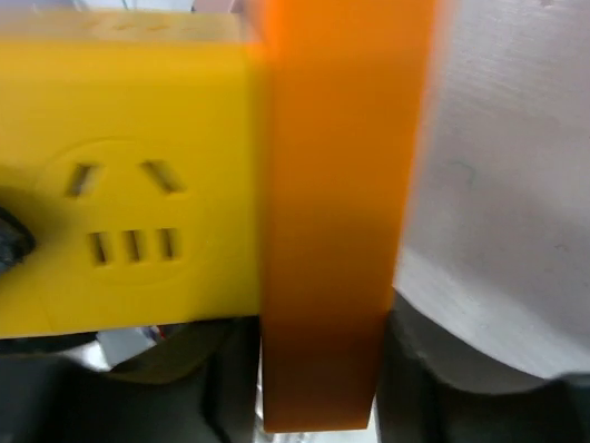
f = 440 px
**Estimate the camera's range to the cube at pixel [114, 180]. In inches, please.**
The cube at pixel [114, 180] sits about 3.1 inches away.

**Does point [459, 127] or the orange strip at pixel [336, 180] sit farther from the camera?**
I'd go with point [459, 127].

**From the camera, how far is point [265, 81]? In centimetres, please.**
It's 7.4 centimetres away.

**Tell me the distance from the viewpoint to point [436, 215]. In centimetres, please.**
Estimated at 18.2 centimetres.

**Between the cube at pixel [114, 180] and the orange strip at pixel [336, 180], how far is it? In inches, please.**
Somewhere around 1.6 inches.

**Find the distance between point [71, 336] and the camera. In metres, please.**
0.399 metres.

